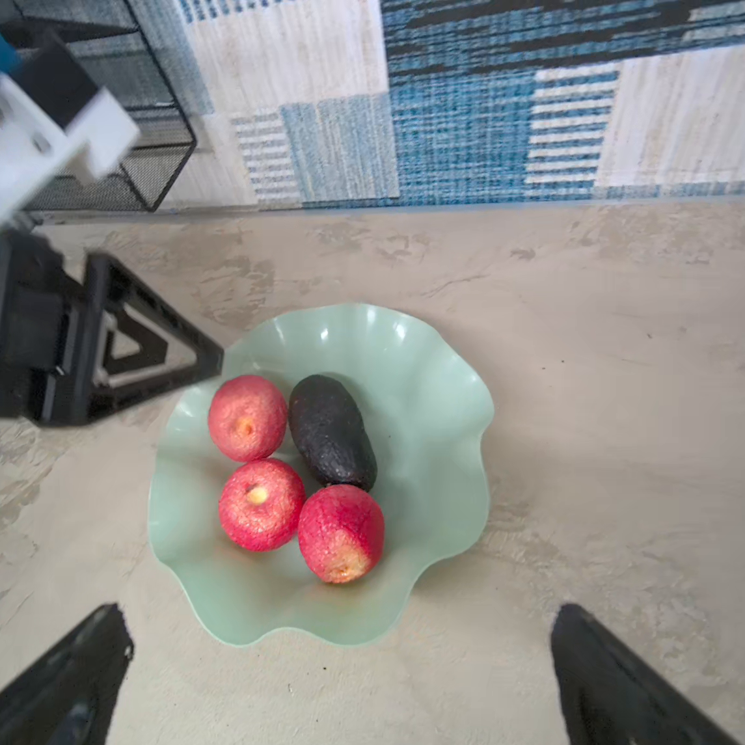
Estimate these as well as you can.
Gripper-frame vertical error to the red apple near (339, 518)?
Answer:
down: 9.4 centimeters
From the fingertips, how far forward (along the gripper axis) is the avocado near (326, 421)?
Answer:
roughly 19.6 centimeters
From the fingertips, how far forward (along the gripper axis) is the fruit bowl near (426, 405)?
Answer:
roughly 21.8 centimeters
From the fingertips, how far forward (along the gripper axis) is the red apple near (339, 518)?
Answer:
roughly 13.5 centimeters
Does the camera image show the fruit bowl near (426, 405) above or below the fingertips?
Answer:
above
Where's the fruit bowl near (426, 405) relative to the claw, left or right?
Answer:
right
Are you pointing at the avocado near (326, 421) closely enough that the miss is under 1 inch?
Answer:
no
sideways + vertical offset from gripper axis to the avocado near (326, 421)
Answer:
left: 0.5 centimeters, down: 6.8 centimeters
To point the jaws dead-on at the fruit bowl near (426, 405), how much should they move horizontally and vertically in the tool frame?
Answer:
right: 6.7 centimeters, down: 6.9 centimeters
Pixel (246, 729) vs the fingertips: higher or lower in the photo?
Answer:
lower
